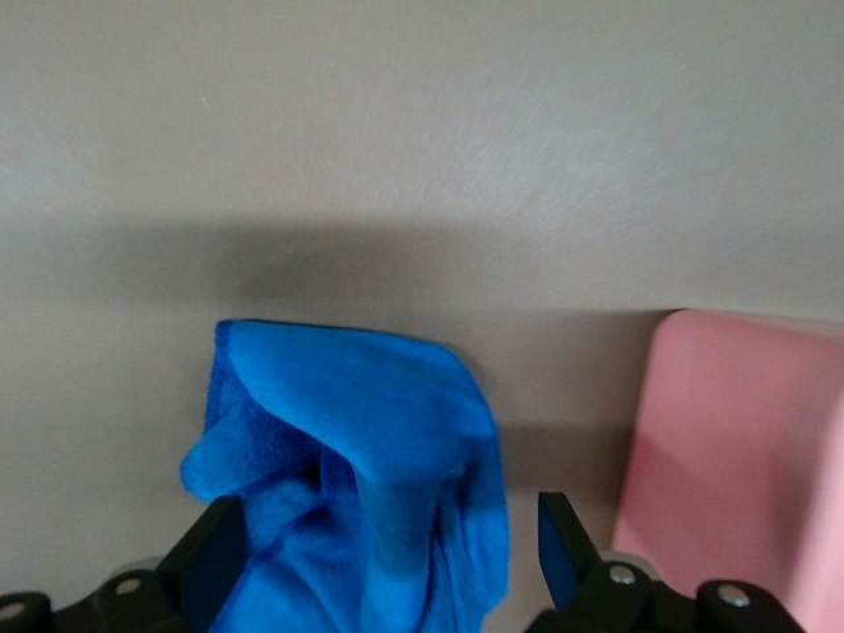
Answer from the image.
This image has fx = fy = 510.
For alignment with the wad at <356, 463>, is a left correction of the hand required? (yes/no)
yes
